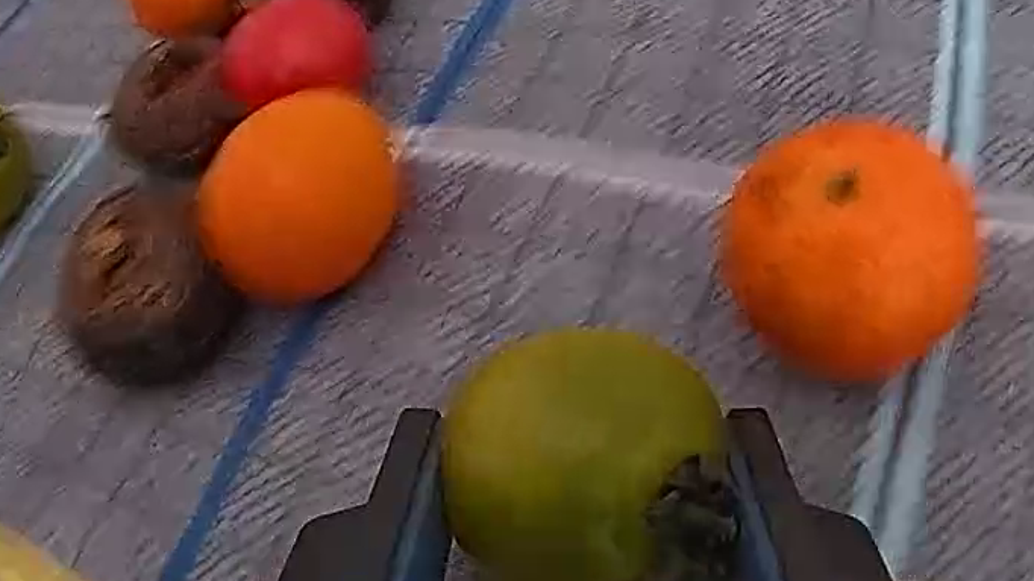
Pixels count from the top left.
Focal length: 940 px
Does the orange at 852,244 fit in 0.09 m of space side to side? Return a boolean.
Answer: True
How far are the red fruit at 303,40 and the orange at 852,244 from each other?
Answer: Approximately 0.121 m
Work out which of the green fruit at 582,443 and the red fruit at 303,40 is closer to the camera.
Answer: The green fruit
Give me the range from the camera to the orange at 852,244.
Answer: Approximately 0.118 m
